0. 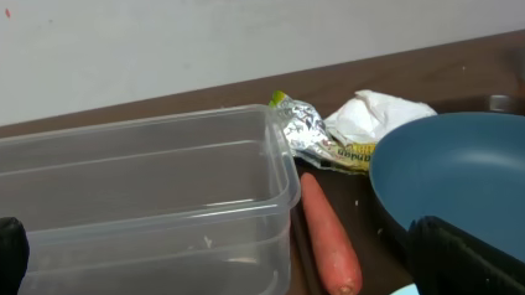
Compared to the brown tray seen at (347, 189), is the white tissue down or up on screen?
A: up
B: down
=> A
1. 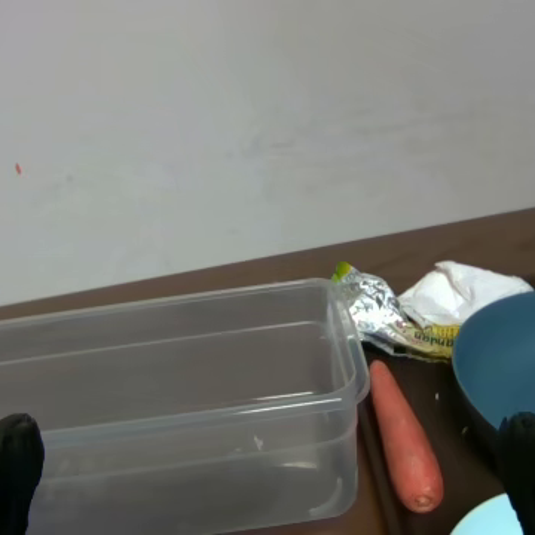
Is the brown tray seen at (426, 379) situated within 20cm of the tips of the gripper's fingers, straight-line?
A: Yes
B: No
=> B
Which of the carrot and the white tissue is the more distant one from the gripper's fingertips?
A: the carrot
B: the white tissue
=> B
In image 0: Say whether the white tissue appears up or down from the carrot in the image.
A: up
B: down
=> A
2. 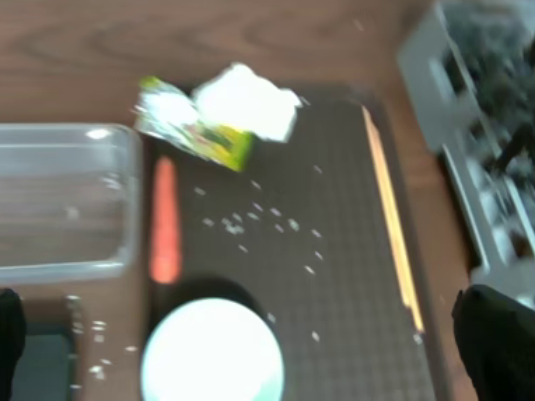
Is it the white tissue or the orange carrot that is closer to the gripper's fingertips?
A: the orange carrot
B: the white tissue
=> A
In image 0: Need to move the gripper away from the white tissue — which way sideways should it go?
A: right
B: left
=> B
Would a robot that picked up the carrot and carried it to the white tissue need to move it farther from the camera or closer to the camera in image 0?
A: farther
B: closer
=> A
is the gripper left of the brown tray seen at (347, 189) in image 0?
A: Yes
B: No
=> A
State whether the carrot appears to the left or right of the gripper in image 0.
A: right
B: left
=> A
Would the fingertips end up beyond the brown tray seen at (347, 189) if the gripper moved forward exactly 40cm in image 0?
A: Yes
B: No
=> A
